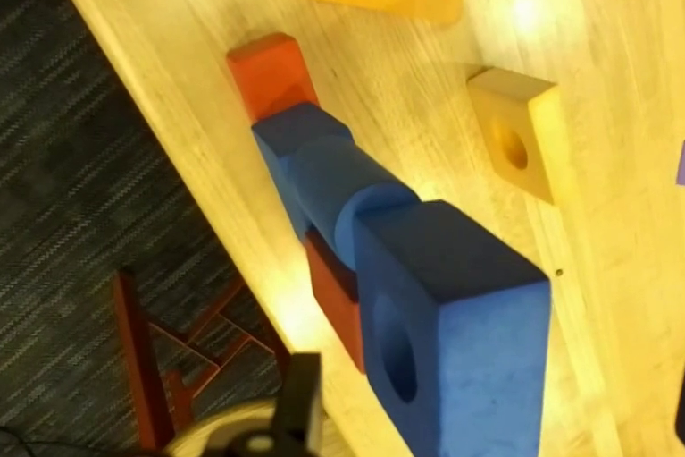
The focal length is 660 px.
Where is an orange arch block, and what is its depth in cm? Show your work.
Position in the image: (264, 62)
Opposite edges: (238, 88), (306, 65)
Size in pixels = sqrt((306 - 238)^2 + (88 - 65)^2) = 72 px
True size ≈ 3.9 cm
Depth = focal length * true size / size in pixels = 660 * 3.9 / 72 = 35.8 cm
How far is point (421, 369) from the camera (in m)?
0.201
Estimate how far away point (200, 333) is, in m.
1.461
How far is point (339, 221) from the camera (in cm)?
24.0
